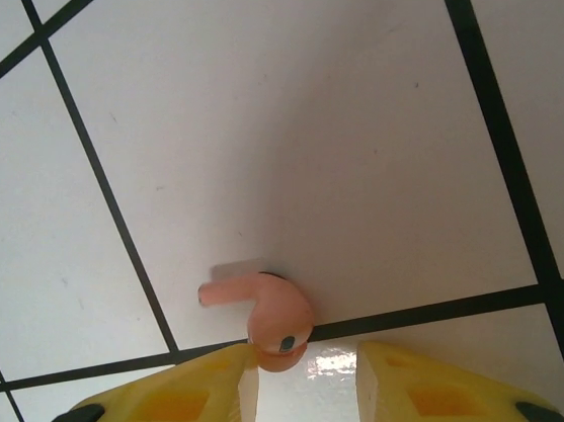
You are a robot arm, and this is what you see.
lens-to-point 394,4 distance	7.4 centimeters
point 440,47 depth (from camera)	7.2 centimeters
camera-to-point 119,32 distance	10.2 centimeters
point 428,95 depth	7.5 centimeters
estimated 3D distance, point 394,4 to point 440,47	1.2 centimeters
depth at point 264,398	10.9 centimeters
estimated depth of point 484,192	7.4 centimeters
